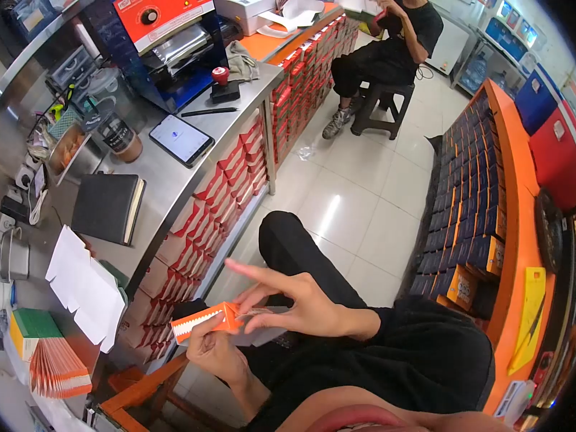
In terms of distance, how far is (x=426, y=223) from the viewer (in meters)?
1.140

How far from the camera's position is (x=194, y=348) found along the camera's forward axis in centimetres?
22.3

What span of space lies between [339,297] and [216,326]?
0.375 metres

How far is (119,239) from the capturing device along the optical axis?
0.327 meters

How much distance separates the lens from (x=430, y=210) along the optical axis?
113.9cm

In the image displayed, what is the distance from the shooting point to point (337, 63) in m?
0.859

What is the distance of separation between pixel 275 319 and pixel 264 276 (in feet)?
0.191

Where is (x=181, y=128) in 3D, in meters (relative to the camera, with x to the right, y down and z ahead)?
(-0.227, -0.189, 0.407)

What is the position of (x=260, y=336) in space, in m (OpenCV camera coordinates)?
(-0.060, 0.283, 0.461)

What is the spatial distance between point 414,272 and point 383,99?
1.342 metres

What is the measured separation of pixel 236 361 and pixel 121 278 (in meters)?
0.275

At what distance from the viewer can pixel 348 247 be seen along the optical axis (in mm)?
1224

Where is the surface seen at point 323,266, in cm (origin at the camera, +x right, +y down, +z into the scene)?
(9.7, 13.8, 58.7)

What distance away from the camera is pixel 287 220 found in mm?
631

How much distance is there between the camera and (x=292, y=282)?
22.8 cm

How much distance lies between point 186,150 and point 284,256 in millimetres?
352

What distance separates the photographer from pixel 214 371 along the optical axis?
0.221 meters

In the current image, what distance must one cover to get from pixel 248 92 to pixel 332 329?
1.621 feet
